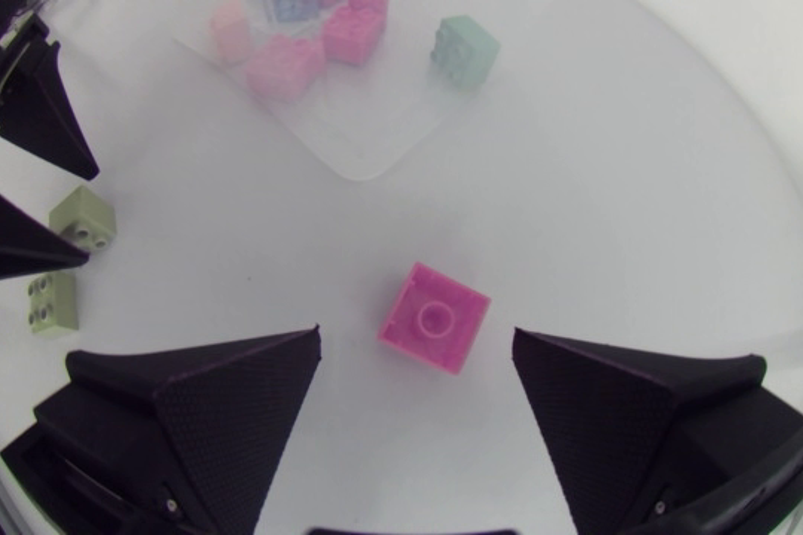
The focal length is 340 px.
[request] Which of the small magenta plastic duplo brick @ (436, 317) or the green brick @ (466, 51) has the larger y coordinate if y increases upward in the image?
A. the green brick B. the small magenta plastic duplo brick
[reply] A.
[request] If a banner gradually covered the image from the top down, which of the small magenta plastic duplo brick @ (436, 317) or the green brick @ (466, 51) would be hidden first?
A. the small magenta plastic duplo brick B. the green brick
[reply] B.
